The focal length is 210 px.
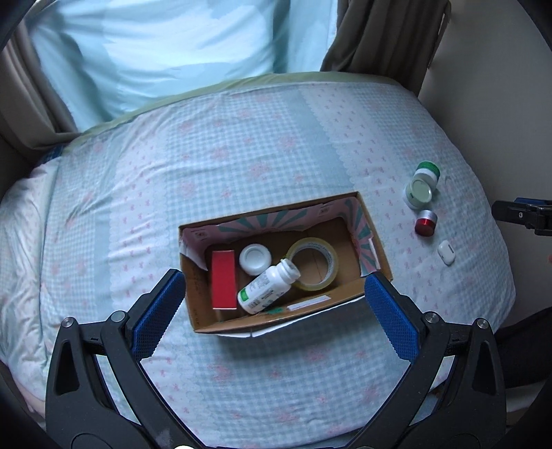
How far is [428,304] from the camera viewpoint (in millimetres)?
348

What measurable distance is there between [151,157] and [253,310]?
47.0 centimetres

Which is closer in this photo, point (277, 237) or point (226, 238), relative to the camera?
point (226, 238)

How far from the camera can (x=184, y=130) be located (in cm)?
53.7

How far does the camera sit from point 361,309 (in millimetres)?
357

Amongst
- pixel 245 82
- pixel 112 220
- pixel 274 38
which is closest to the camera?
pixel 112 220

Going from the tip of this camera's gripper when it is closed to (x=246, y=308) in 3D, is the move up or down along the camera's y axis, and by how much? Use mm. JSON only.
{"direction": "down", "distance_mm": 125}

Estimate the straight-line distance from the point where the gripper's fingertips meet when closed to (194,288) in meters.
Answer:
0.237

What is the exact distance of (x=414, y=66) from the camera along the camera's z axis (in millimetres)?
644

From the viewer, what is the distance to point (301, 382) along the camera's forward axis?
29.7cm

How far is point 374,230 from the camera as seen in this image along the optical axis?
1.063 feet

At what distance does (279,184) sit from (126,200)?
39.2 centimetres

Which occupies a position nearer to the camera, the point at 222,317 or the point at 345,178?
the point at 222,317

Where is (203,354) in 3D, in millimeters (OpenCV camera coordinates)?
(-138, 270, 316)

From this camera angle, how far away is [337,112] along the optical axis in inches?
22.42

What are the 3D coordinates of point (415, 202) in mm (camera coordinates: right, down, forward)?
(332, -20, 427)

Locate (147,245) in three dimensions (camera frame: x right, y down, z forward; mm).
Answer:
(-285, 75, 403)

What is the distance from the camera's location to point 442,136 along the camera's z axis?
564mm

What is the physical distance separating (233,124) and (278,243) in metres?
0.348

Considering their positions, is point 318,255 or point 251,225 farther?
point 318,255

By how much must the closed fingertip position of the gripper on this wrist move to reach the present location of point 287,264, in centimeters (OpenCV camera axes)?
(1.7, 4.7, 19.0)

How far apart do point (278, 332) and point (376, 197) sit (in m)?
0.361

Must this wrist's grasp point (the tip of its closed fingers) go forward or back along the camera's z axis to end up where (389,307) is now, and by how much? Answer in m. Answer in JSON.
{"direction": "back", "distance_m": 0.050}

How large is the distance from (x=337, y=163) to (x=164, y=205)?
421mm

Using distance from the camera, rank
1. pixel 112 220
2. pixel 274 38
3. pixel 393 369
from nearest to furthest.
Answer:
pixel 393 369, pixel 112 220, pixel 274 38

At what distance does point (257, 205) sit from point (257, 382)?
14.13 inches

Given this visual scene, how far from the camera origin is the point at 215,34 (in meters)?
0.615
